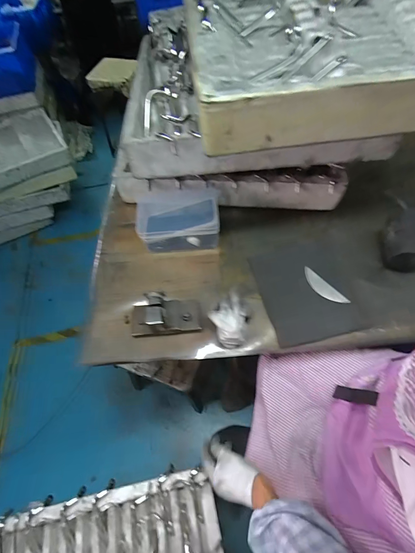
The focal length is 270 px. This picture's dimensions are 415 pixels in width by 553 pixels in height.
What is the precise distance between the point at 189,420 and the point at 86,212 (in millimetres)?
1556

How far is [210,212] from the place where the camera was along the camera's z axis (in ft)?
2.248

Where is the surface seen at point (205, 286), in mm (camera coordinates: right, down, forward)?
(-4, 22, 588)

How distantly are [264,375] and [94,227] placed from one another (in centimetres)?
183.1

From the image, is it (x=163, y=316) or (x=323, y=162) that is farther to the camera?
(x=323, y=162)

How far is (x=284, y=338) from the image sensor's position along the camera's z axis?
52.1cm

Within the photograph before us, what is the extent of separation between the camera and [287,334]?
1.720ft

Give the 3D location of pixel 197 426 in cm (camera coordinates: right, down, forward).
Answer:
(-4.5, 65.3, 119.1)

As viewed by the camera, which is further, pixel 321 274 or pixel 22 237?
pixel 22 237

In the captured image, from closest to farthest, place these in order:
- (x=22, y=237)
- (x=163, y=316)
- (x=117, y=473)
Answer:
(x=163, y=316)
(x=117, y=473)
(x=22, y=237)

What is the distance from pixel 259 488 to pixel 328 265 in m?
0.418

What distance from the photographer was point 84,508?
1.897 feet

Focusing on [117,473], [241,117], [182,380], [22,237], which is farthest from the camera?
[22,237]

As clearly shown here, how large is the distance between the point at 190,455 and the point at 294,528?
90.1 centimetres

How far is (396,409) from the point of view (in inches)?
9.45

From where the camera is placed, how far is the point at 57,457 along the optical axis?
118.9 centimetres

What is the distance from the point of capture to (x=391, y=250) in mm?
544

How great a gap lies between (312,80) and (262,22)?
0.806ft

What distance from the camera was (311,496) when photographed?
0.460 metres

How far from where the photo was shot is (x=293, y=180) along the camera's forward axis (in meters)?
0.613

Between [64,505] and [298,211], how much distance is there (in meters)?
0.850

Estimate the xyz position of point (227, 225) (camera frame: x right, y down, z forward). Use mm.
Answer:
(50, -125, 674)
